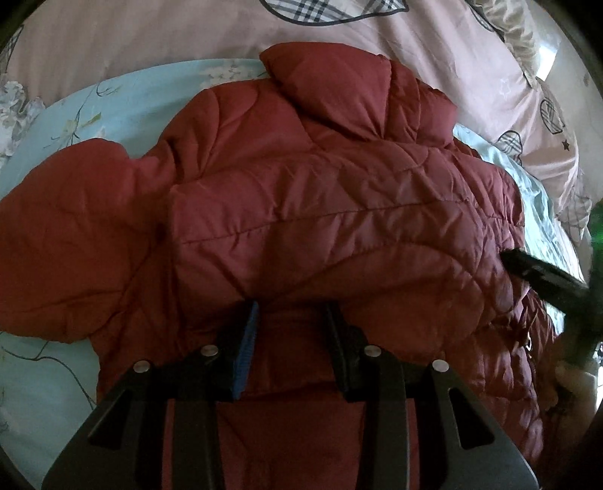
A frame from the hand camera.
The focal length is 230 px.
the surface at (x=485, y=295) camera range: 5 inches
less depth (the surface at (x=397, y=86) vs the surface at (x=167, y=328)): The surface at (x=167, y=328)
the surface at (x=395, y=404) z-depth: 2 inches
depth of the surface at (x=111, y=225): 4 inches
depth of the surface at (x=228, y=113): 6 inches
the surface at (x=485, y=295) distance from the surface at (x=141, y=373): 8 inches
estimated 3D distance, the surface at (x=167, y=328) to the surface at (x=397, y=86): 12 inches
